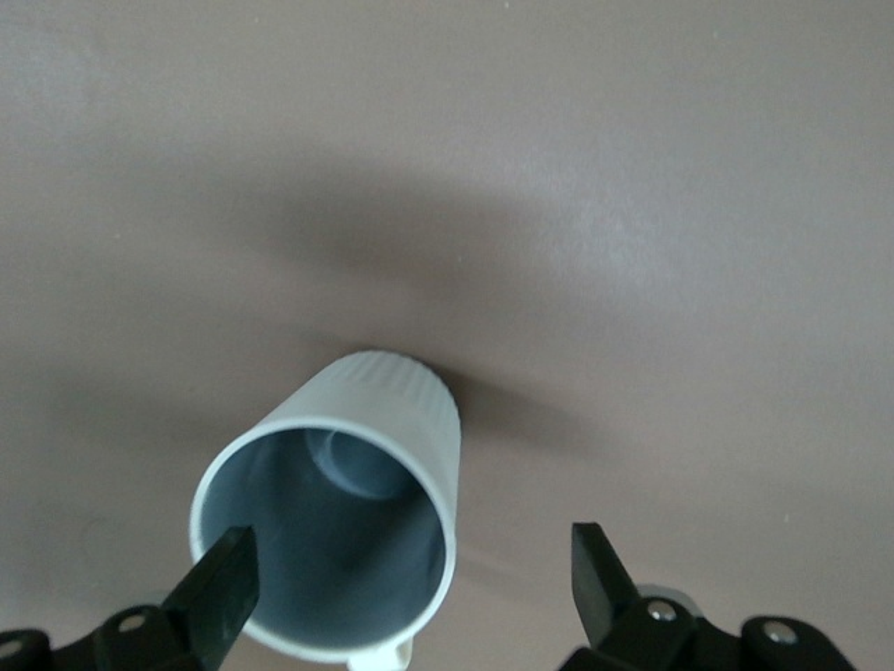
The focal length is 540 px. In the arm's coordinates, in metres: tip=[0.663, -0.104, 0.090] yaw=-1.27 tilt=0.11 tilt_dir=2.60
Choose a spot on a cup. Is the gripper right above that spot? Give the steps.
Cup: pixel (342, 519)
Going straight down, the gripper lands at: (441, 431)
Gap right in the image ≈ -0.041 m
Gap up in the image ≈ -0.031 m
Image right, in the arm's axes = (cos(yaw), sin(yaw)) = (cos(-1.27), sin(-1.27)) = (0.296, -0.955)
Image up, in the arm's axes = (-sin(yaw), cos(yaw)) = (0.955, 0.296)
Move = gap right · image right + gap up · image up = -0.041 · (0.296, -0.955) + (-0.031) · (0.955, 0.296) = (-0.042, 0.030) m
Target = tip + move = (0.663, -0.104) + (-0.042, 0.030) = (0.621, -0.074) m
Length of the move = √((-0.042)² + 0.030²) = 0.052 m
Lined up (within 0.02 m)? 0.052 ≥ 0.02, so no
